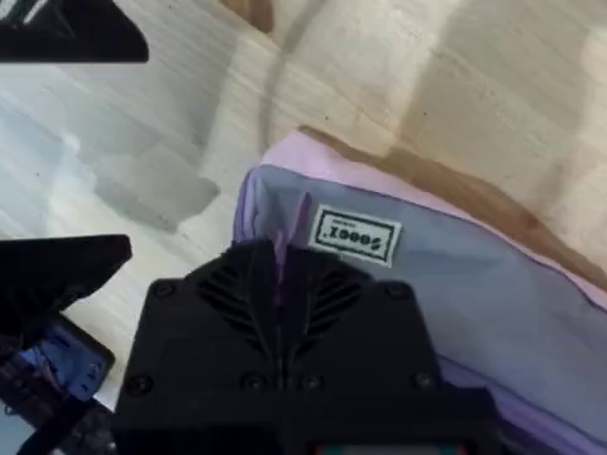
How far back from the lens is the point at x=19, y=372?
1: 0.627 metres
2: 0.409 metres
3: 0.267 metres
4: 0.960 metres

2

Which has the lower depth value, the point at x=438, y=426 or the point at x=12, y=283?
1: the point at x=12, y=283
2: the point at x=438, y=426

2

distance camera the point at x=368, y=225
1: 0.329 metres
2: 0.130 metres
3: 0.207 metres

3

How far does the camera sit from the small white label at x=354, y=236?
1: 0.206 metres
2: 0.104 metres
3: 0.053 metres

1

